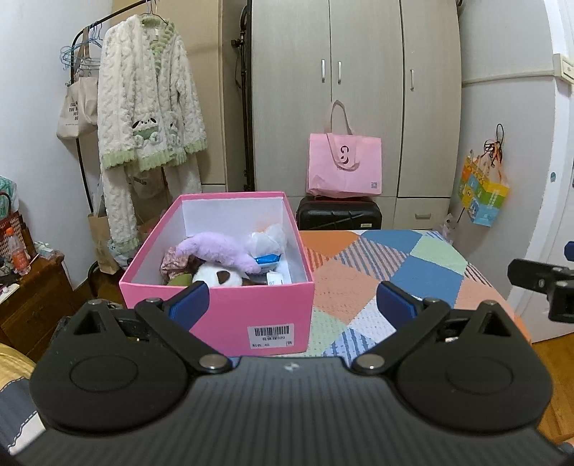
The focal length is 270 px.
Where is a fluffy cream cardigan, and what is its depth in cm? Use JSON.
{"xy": [150, 120], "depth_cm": 84.1}
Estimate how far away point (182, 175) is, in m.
1.218
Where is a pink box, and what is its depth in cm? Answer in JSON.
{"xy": [236, 309], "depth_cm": 24.8}
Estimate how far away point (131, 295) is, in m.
0.231
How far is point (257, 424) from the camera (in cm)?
4.0
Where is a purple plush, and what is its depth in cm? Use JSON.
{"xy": [210, 246], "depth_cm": 31.0}
